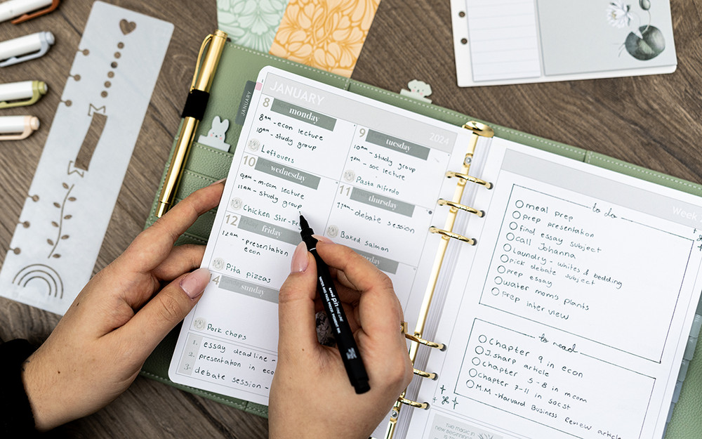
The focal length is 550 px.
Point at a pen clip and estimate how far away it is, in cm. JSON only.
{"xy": [200, 59], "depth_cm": 35.1}
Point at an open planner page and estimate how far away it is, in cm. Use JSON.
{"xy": [337, 197], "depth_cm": 32.4}
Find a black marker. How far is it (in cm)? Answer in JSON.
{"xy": [336, 315], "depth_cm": 27.8}
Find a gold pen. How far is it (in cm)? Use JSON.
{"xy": [192, 114], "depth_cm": 34.2}
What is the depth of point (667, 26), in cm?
35.1
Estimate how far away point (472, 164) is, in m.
0.328
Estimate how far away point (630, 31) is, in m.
0.350
